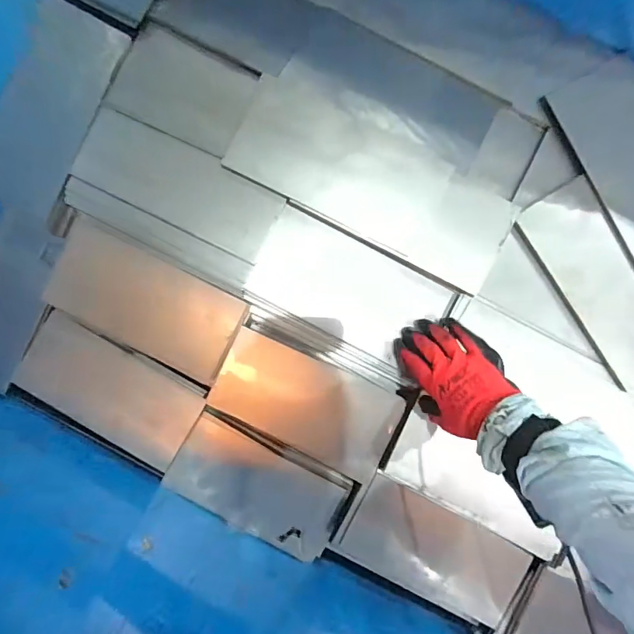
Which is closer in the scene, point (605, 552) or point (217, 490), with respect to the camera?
point (605, 552)

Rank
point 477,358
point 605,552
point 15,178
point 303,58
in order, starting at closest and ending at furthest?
point 605,552
point 477,358
point 303,58
point 15,178

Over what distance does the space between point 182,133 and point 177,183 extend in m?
0.061

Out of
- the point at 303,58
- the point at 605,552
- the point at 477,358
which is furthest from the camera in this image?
the point at 303,58

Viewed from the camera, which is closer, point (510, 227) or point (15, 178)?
point (510, 227)

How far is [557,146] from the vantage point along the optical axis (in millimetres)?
555

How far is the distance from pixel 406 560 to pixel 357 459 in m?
0.174

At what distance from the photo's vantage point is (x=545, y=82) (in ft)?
1.845

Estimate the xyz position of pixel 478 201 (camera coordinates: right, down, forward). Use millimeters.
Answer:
(197, -141, 535)

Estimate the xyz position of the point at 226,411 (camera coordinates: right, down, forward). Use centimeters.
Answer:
(-13.0, 13.5, 62.6)

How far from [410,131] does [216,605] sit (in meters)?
0.698

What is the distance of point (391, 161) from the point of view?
0.541 m

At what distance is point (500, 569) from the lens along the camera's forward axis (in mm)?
640

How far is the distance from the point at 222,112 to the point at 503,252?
0.385m

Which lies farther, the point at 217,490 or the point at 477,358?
the point at 217,490

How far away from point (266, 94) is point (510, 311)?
402 mm

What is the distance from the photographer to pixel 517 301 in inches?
21.63

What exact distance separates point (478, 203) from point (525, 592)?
0.558 metres

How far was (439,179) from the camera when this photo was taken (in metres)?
0.539

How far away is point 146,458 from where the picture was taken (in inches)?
25.84

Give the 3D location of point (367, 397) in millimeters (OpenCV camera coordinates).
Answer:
(71, 114, 620)

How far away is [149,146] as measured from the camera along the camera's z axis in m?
0.543

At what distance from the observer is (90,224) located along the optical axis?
59.4cm
